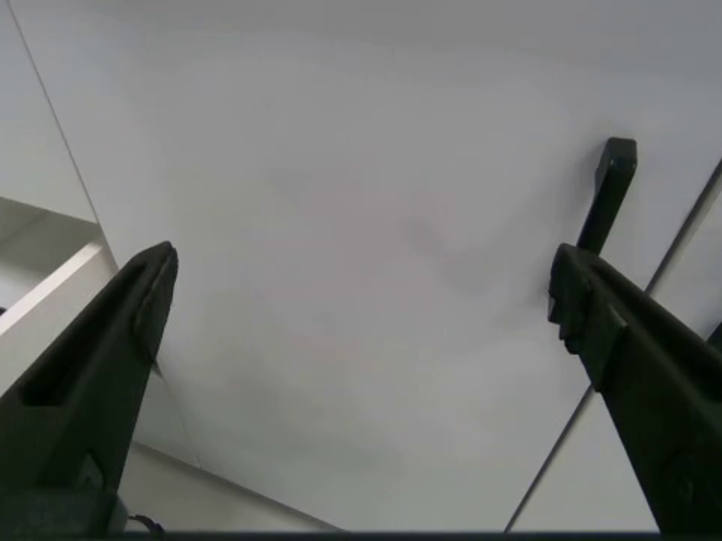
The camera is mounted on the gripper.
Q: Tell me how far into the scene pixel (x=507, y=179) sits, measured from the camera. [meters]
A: About 0.249 meters.
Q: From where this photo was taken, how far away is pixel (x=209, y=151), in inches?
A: The camera is 12.2 inches from pixel (x=209, y=151).
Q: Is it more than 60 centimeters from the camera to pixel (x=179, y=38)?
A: Nope
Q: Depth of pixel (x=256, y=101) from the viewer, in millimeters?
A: About 272 millimeters from the camera.
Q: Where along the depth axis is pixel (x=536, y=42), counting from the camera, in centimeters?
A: I'd estimate 20.8 centimeters.
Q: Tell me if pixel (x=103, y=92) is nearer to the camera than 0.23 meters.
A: Nope
